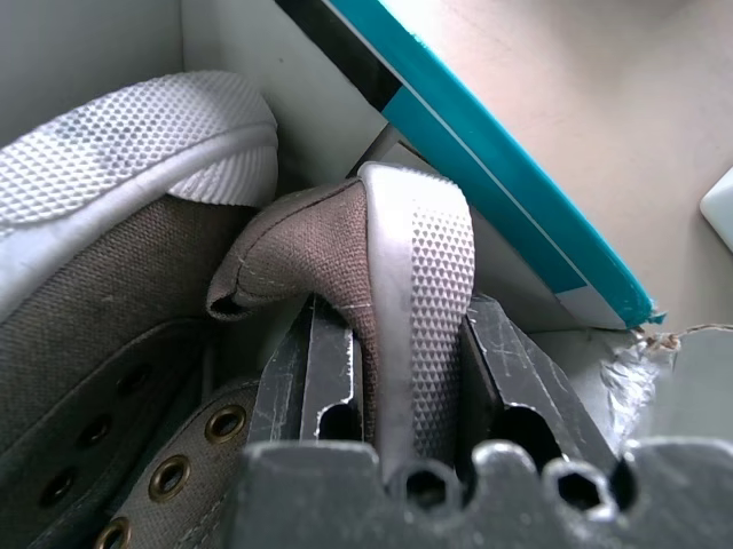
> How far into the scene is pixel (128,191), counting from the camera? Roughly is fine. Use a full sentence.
In camera coordinates, pixel (128,191) has a depth of 8 cm.
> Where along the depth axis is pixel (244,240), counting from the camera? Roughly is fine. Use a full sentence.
From the viewpoint of this photo, pixel (244,240) is 9 cm away.
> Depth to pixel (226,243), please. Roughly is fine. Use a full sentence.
The distance between the lens and pixel (226,243) is 10 cm.
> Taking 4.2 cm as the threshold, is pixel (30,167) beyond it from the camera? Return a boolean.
True
